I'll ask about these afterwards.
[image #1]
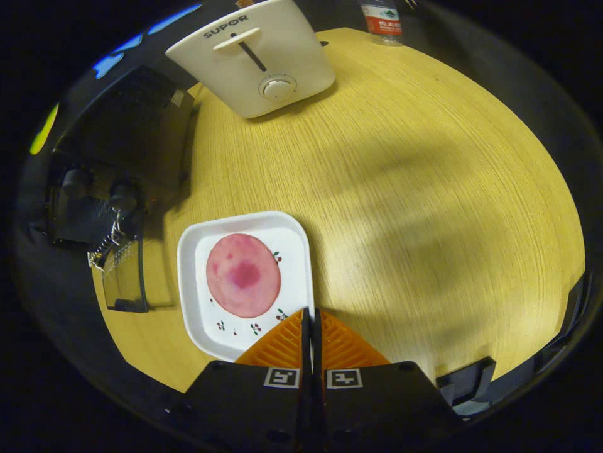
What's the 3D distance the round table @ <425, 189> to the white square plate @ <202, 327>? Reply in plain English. roughly 25.6 cm
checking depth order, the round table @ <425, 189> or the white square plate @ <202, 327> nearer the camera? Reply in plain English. The closer one is the round table.
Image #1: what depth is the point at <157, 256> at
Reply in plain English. It's roughly 22.1 cm from the lens.
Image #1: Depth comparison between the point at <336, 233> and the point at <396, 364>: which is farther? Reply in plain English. The point at <336, 233>, I'd say.
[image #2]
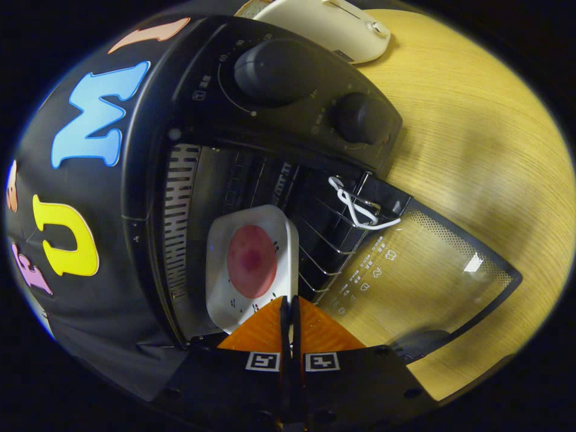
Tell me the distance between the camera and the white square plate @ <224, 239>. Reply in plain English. It's about 20.4 cm away.
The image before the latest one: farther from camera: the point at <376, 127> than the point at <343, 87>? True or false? False
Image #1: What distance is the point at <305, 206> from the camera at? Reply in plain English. Roughly 16.0 cm.
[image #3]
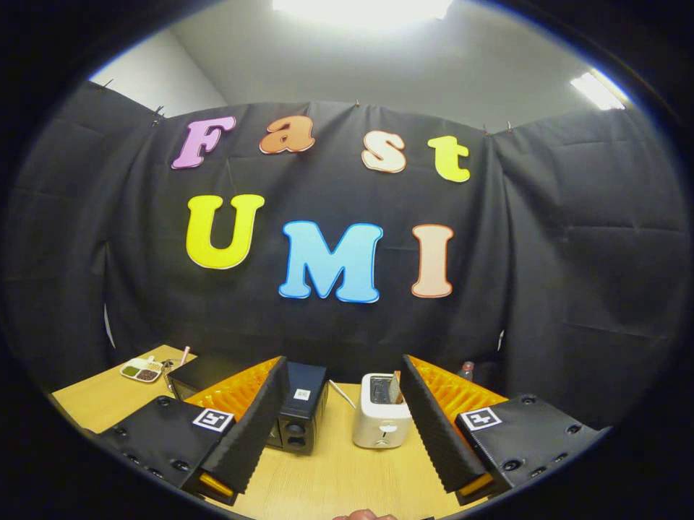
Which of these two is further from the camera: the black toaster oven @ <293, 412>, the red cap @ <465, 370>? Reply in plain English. The red cap, it's more distant.
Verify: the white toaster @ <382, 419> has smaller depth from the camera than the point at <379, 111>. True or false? True
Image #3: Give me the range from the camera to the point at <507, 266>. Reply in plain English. About 77.8 cm.
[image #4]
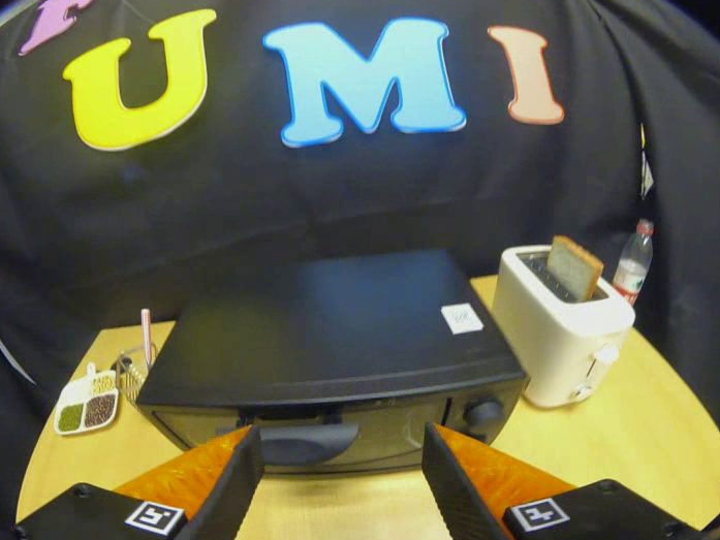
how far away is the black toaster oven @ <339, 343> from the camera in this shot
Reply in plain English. About 25.3 cm from the camera.
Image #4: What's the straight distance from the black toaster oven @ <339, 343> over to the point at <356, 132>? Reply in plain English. 47.7 cm
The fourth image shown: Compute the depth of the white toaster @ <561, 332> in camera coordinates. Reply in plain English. About 30.6 cm from the camera.
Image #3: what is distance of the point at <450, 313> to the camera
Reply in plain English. 82.0 cm.
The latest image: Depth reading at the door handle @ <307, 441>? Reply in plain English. 17.9 cm.
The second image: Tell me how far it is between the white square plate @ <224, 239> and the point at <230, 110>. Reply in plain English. Roughly 16.6 cm.
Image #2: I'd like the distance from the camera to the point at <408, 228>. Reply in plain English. Around 14.4 cm.
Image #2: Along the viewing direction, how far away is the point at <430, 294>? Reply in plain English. Looks like 11.4 cm.
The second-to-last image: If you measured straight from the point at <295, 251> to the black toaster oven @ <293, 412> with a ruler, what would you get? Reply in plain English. It's about 58.2 cm.
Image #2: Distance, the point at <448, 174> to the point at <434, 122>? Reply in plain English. About 6.3 cm apart.
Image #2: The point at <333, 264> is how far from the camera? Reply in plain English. The point at <333, 264> sits about 15.6 cm away.
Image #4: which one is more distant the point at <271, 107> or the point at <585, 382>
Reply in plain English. My answer is the point at <271, 107>.
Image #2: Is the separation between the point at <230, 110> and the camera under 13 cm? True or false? True
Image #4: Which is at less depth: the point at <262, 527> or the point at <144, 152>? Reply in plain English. The point at <262, 527>, I think.
